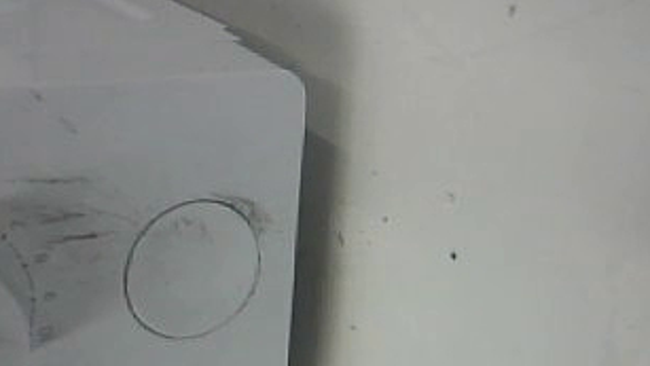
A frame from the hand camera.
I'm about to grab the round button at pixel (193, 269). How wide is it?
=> 0.035 m
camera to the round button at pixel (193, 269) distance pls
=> 0.251 m
